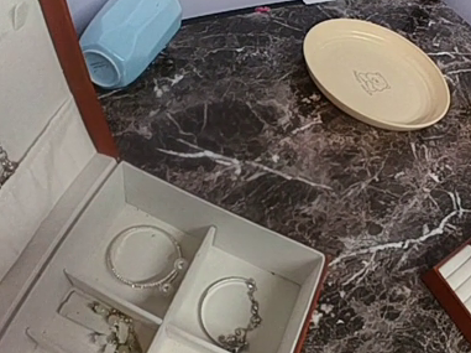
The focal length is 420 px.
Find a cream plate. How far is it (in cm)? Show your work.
Position in the image: (369, 71)
Edge pixels: (304, 39), (446, 111)
Span in pixels = √((446 − 304)² + (111 − 39)²) = 159 px
True span ≈ 19.8 cm
Depth = focal length × true span / span in pixels = 420 × 19.8 / 159 = 52.3 cm
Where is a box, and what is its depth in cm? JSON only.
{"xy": [20, 263], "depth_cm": 22.5}
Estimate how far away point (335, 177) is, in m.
0.421
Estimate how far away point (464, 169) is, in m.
0.485
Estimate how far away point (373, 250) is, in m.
0.381
